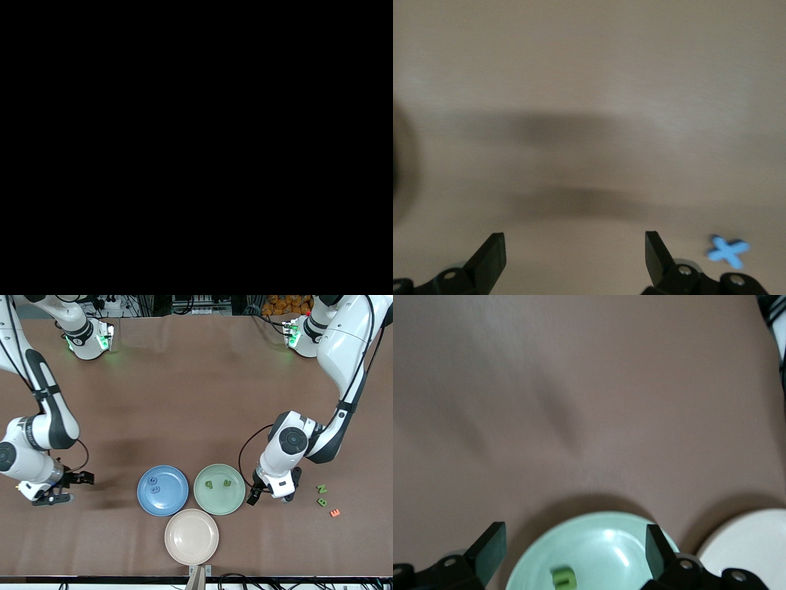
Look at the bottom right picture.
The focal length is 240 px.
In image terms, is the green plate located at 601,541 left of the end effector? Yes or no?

No.

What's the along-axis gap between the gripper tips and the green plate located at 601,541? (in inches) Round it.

4 in.

